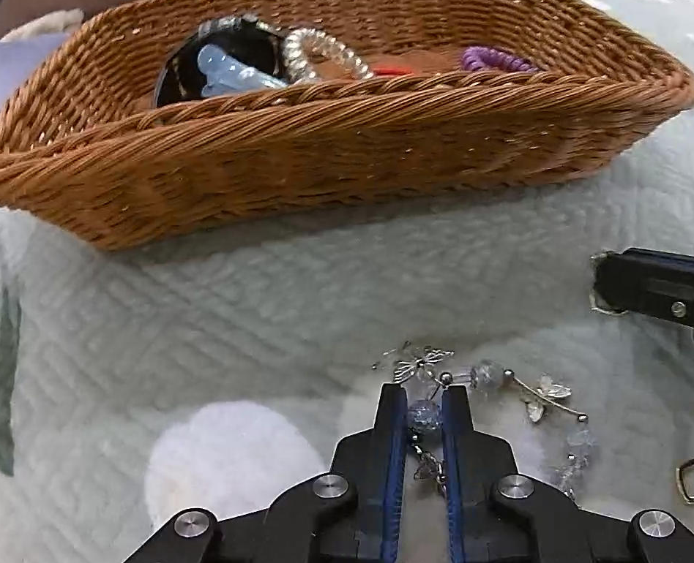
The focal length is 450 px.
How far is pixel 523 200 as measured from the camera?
17.5cm

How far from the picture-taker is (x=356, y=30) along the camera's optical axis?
245 millimetres

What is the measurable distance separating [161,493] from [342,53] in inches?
7.24

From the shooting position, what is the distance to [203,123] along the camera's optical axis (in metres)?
0.11

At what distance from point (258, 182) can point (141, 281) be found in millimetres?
59

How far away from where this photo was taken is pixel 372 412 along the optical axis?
0.402 ft

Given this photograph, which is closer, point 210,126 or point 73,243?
point 210,126

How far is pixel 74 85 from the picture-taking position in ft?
0.59

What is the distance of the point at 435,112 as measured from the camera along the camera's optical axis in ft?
0.37

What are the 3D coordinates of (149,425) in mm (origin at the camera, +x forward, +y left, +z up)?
(122, 61, -42)

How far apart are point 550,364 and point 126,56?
0.28 metres

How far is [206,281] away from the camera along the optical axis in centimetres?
15.6

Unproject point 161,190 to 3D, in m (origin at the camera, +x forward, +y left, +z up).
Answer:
(0.136, 0.061, 0.029)

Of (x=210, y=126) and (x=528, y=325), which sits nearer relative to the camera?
(x=210, y=126)

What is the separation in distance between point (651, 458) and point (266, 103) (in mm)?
149

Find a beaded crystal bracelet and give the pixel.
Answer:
(540, 395)

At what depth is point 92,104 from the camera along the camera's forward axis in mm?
194

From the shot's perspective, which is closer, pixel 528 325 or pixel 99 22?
pixel 528 325

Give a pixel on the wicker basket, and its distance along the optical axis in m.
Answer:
(364, 161), 0.146 m
